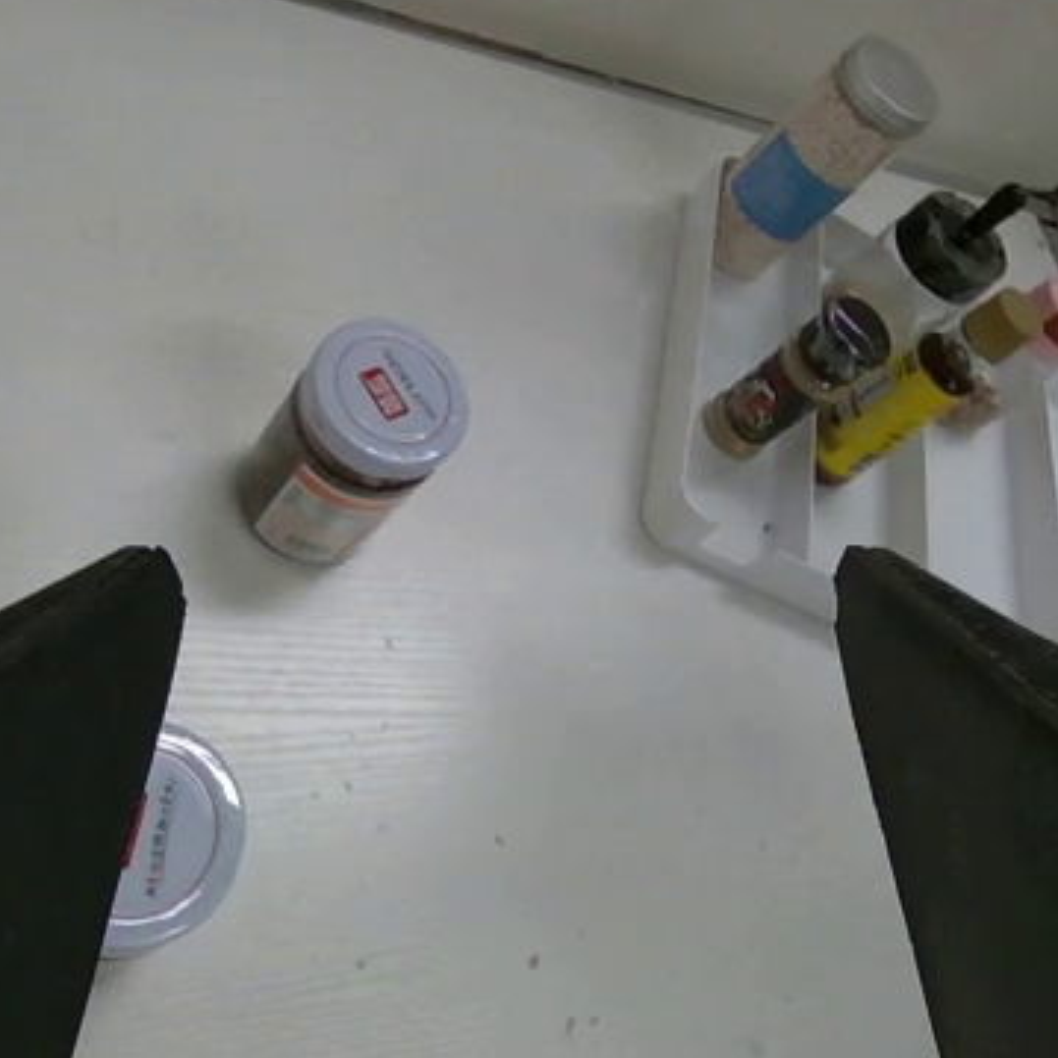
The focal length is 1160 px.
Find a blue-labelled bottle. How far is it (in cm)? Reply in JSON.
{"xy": [823, 151], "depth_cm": 60.9}
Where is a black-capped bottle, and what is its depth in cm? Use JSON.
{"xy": [956, 246], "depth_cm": 61.9}
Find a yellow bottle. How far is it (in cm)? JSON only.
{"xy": [897, 405], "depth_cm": 58.7}
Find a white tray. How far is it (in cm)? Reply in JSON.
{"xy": [1044, 517], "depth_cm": 70.8}
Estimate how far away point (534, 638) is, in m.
0.509
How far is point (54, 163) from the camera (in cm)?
49.7
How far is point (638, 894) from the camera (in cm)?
47.6
